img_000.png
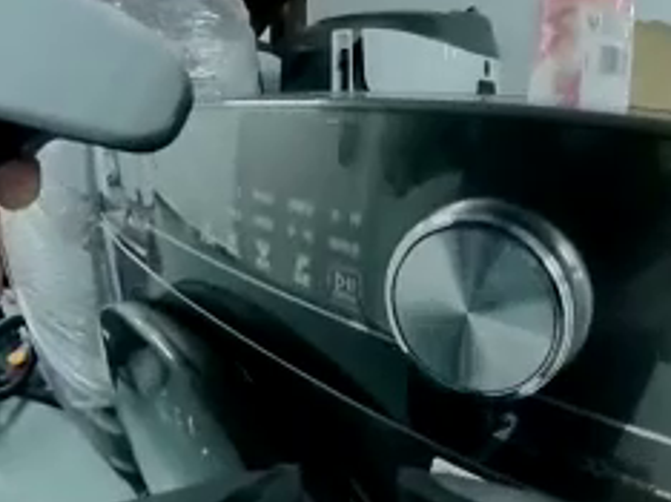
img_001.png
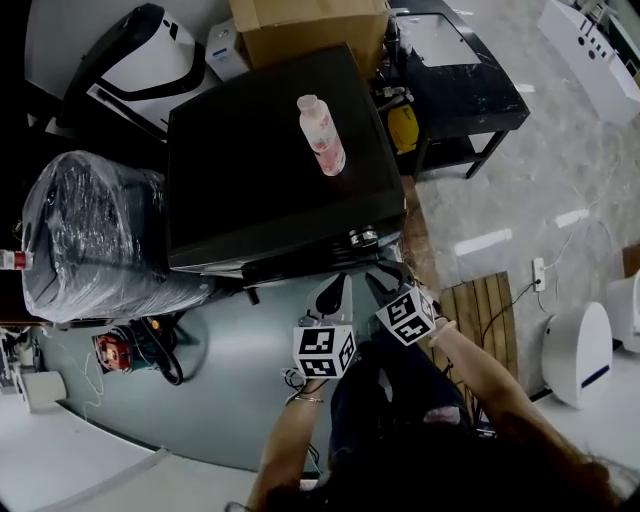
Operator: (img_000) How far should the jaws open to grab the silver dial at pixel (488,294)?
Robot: Somewhere near 63 millimetres.
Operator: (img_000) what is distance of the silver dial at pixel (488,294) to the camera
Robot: That's 127 millimetres.
